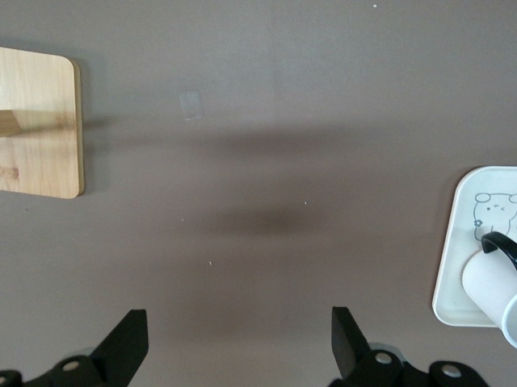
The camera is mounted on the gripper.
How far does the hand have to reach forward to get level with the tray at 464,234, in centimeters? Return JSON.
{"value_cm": 22.5}

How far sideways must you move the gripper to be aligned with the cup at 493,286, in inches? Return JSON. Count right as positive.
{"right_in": 10.7}

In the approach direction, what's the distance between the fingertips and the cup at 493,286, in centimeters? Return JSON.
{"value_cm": 18.2}

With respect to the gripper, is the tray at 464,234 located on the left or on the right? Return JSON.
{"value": "right"}

